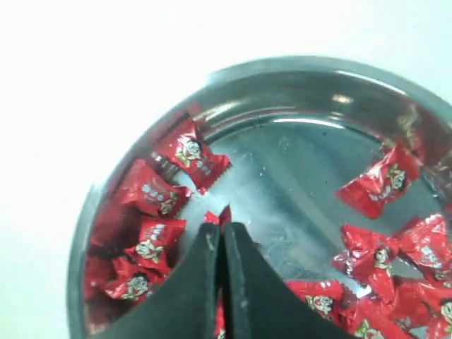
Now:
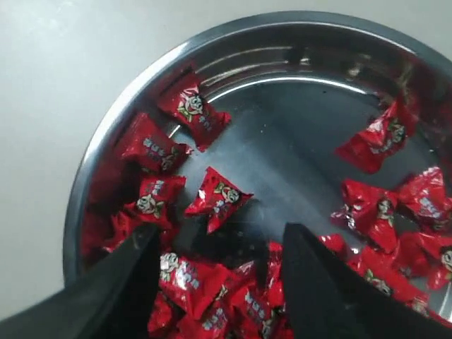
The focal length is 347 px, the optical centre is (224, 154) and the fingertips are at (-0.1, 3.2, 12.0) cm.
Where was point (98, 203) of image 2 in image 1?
[100, 246]
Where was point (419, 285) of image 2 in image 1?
[418, 336]
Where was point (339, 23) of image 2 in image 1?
[336, 69]
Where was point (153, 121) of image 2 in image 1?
[151, 166]
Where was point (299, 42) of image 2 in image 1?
[296, 85]
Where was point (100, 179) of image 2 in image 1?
[102, 222]
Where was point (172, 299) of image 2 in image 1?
out of view
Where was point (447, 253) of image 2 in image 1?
[447, 304]
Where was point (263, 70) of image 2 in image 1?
[261, 112]
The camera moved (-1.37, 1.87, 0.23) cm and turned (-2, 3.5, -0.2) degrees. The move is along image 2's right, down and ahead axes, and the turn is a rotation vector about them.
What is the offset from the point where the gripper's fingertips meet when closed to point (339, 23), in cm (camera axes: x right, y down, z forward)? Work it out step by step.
Same point in image 1: (336, 69)
Lens distortion: small
Without the rotation = (336, 69) rotated by (2, -3.5, 0.2) degrees = (314, 58)
Parallax in y = 58 - 23 = 35 px
Pixels from centre = 58 - 154 = -96 px
Depth = (focal length * move down - pixels from centre * move ahead) / parallax = (347 * 1.87 - (-96) * 0.23) / 35 = (648.89 - (-22.08)) / 35 = 670.97 / 35 = 19.2 cm
Right of the camera ~ 6.3 cm
Down from the camera ~ -7.1 cm
From the fingertips = (right, down, depth) - fingertips = (6.3, -7.1, 19.2) - (-0.1, 3.2, 12.0) = (6.4, -10.3, 7.2) cm
Between the fingers? no
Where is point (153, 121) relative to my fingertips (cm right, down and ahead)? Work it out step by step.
Same point in image 1: (151, 166)
Lens distortion: small
Without the rotation = (151, 166) rotated by (2, -3.5, 0.2) degrees = (129, 154)
Parallax in y = 154 - 121 = 33 px
Pixels from centre = 154 - 154 = 0 px
Depth = (focal length * move down - pixels from centre * move ahead) / parallax = (347 * 1.87 - 0 * 0.23) / 33 = (648.89 - 0) / 33 = 648.89 / 33 = 19.7 cm
Right of the camera = (x - centre x) * depth / focal length = (153 - 224) * 19.7 / 347 = -4.0 cm
Down from the camera = (y - centre y) * depth / focal length = (121 - 154) * 19.7 / 347 = -1.9 cm
From the fingertips = (right, down, depth) - fingertips = (-4.0, -1.9, 19.7) - (-0.1, 3.2, 12.0) = (-3.9, -5.1, 7.7) cm
Between the fingers? no
